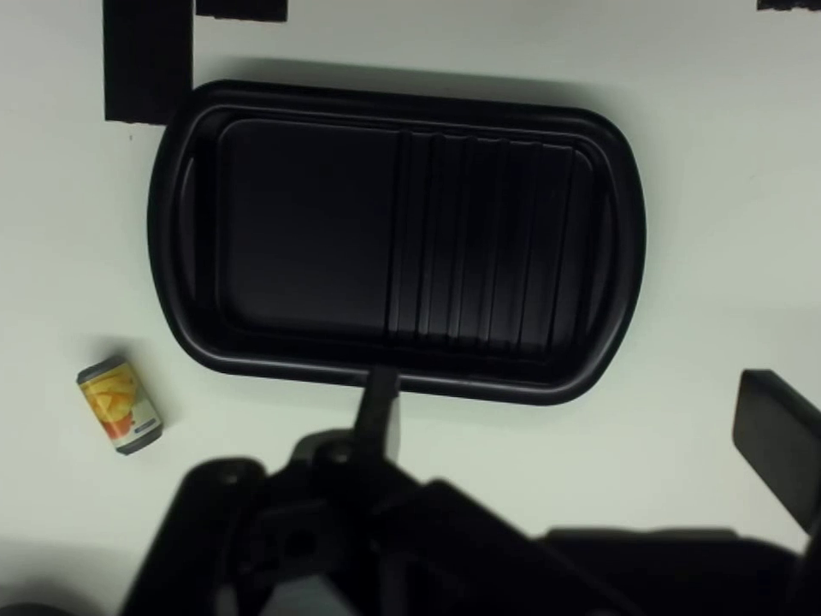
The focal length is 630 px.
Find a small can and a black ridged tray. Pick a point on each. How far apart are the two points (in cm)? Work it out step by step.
Small can: at (121, 405), depth: about 35.3 cm
Black ridged tray: at (399, 239), depth: about 33.8 cm
Difference across the image: about 18.3 cm
Depth difference = 35.3 - 33.8 = 1.5 cm
Total distance = sqrt(difference across the image^2 + depth difference^2) = sqrt(18.3^2 + 1.5^2) = 18.4 cm
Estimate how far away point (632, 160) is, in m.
0.307
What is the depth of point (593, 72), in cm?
32.0
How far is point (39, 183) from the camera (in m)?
0.352
